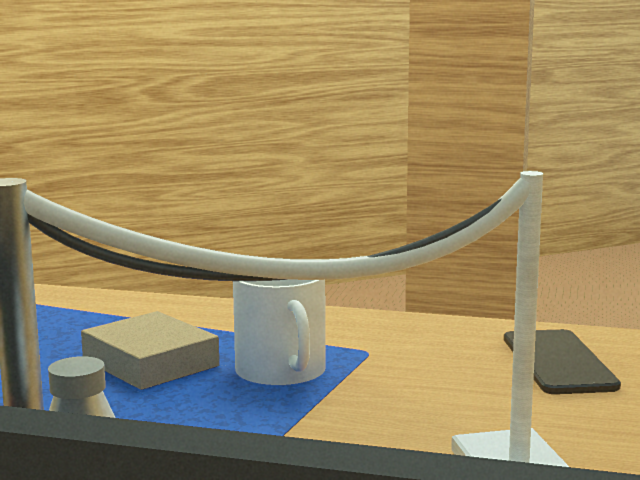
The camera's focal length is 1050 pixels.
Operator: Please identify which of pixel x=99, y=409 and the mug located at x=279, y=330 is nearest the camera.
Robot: pixel x=99, y=409
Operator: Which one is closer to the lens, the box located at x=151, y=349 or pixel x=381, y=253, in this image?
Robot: pixel x=381, y=253
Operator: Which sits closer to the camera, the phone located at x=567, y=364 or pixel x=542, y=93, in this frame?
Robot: phone located at x=567, y=364
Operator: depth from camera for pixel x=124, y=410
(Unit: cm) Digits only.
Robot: 88
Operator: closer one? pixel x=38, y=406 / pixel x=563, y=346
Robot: pixel x=38, y=406
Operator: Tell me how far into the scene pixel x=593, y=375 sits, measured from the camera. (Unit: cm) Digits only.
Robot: 93
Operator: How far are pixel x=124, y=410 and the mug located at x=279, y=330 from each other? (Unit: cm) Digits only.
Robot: 15
